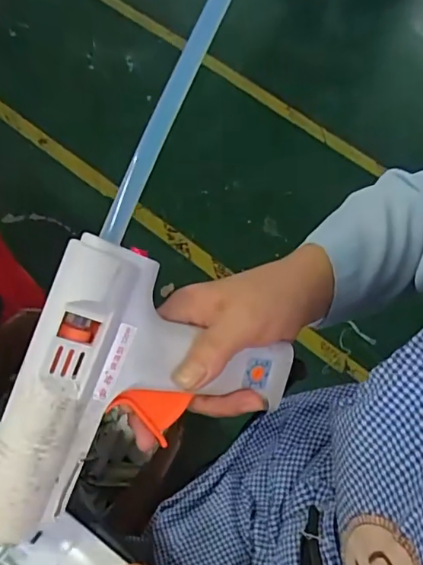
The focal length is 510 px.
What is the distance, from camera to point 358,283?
365 mm

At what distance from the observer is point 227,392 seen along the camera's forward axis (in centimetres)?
31.8

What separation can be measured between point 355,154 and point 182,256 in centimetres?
59.5

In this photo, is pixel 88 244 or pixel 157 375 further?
pixel 157 375

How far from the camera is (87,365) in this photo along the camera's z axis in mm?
266

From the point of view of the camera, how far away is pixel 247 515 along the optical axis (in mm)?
421

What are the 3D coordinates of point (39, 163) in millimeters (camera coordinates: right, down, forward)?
(-460, -312, 1391)

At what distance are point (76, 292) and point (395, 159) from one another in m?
2.072

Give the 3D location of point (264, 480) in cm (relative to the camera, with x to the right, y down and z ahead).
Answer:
(4.6, 17.6, 43.6)

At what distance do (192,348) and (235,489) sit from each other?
0.209 m

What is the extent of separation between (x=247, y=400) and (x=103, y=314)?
4.33 inches

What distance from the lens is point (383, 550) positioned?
26.5cm

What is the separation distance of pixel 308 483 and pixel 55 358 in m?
0.225

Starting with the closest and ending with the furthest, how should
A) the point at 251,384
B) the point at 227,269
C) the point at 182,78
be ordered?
the point at 182,78 < the point at 251,384 < the point at 227,269

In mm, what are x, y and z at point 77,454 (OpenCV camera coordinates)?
(-75, 96, 274)

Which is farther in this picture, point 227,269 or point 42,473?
point 227,269

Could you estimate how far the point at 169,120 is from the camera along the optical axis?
280 mm

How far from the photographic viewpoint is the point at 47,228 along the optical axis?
53.38 inches

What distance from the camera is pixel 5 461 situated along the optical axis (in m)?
0.253

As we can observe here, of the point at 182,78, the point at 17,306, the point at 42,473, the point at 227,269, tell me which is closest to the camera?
the point at 42,473

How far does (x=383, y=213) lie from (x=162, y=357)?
0.205m

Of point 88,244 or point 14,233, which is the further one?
point 14,233

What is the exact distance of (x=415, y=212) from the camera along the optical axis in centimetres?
37.8
